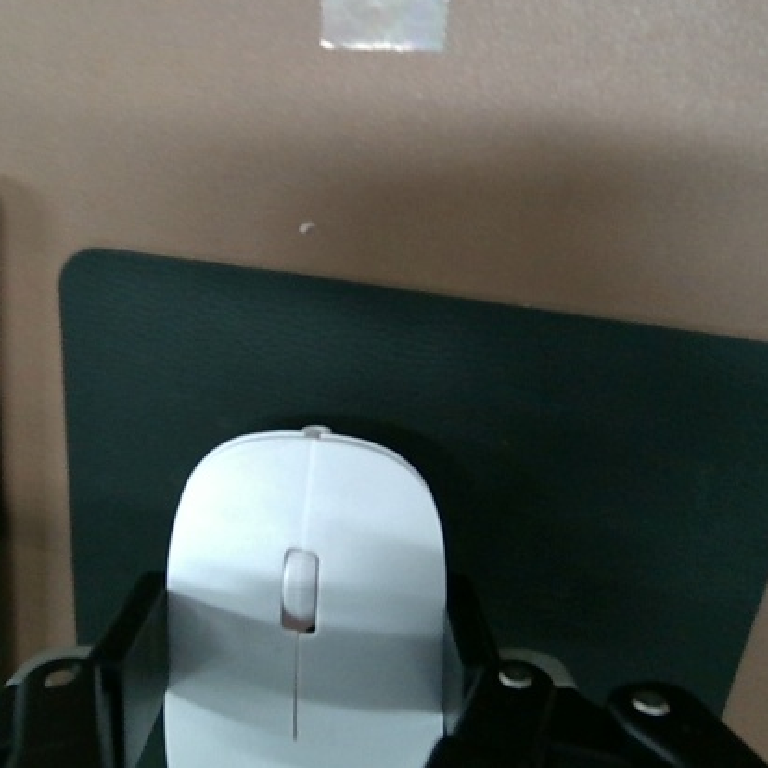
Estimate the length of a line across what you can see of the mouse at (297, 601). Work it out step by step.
Real size ≈ 5.7 cm
Endpoints: (167, 601), (444, 601)
Apparent size = 444 - 167 = 277 px
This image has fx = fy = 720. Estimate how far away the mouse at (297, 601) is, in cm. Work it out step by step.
Distance from the camera = focal length × real size / apparent size = 720 × 5.7 / 277 = 14.8 cm
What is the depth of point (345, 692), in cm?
14.6
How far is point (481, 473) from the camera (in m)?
0.156
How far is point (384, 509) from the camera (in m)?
0.142
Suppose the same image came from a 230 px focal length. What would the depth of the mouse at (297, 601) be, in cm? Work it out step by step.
Distance from the camera = focal length × real size / apparent size = 230 × 5.7 / 277 = 4.7 cm
